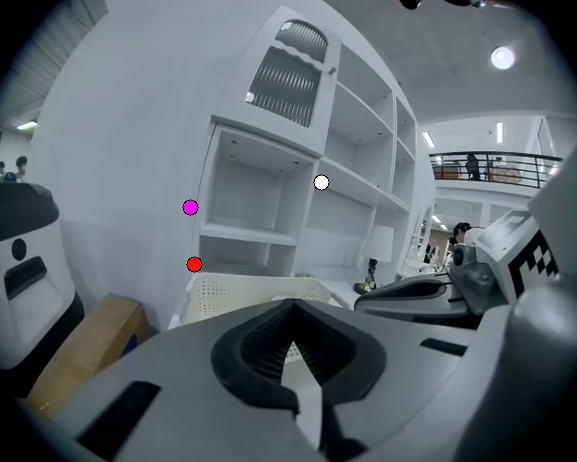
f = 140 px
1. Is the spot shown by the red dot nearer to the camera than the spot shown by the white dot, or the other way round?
the spot shown by the red dot
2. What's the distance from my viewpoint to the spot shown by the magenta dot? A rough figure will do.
approx. 11in
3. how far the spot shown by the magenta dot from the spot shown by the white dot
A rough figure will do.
approx. 21in
